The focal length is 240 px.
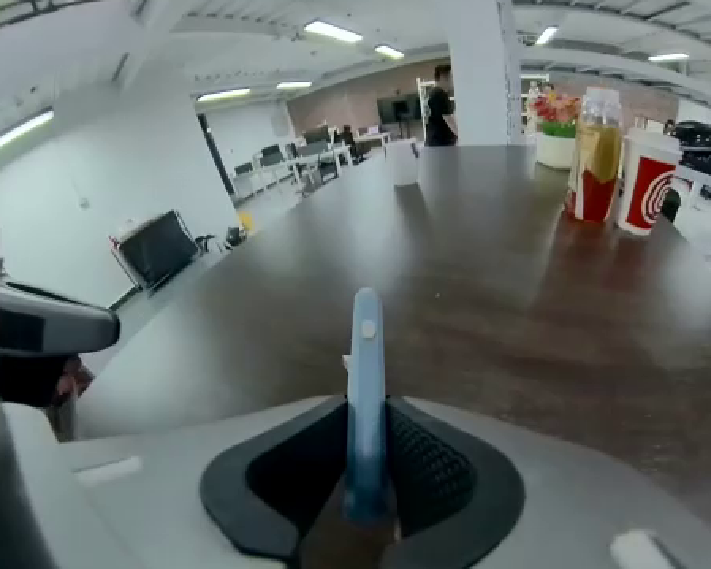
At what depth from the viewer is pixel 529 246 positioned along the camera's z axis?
0.244 m

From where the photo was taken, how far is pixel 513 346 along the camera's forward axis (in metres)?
0.158

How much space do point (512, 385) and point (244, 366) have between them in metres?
0.225

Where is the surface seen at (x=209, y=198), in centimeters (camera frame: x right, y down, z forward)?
(-221.6, -129.5, 323.4)

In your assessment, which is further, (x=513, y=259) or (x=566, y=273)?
(x=513, y=259)

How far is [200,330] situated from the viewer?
0.273 metres

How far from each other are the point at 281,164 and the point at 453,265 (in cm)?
540.4

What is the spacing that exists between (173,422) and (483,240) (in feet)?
1.288

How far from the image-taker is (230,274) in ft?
1.210

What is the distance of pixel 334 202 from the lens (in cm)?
52.6

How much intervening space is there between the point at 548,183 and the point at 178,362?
2.236 ft

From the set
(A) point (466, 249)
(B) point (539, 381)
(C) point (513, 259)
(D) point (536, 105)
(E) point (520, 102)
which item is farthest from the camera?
(E) point (520, 102)

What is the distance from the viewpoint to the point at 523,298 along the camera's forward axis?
0.189 m

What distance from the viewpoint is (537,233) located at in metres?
0.259

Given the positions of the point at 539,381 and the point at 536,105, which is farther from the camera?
the point at 536,105

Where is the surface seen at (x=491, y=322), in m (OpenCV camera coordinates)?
(0.114, 0.032, 0.181)

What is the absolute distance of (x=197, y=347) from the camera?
0.249 meters

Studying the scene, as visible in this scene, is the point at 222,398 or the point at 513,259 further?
the point at 513,259

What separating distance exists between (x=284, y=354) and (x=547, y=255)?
0.299 metres

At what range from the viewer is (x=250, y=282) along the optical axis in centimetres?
33.2

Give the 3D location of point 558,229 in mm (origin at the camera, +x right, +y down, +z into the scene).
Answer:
(271, -76, 256)

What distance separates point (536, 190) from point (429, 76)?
595.3 cm

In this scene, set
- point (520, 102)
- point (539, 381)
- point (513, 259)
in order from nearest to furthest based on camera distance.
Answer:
point (539, 381) < point (513, 259) < point (520, 102)
